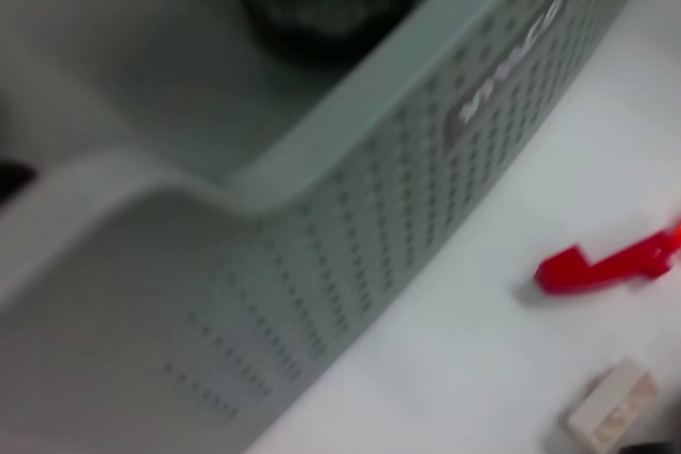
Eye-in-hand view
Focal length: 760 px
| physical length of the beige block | 0.03 m |
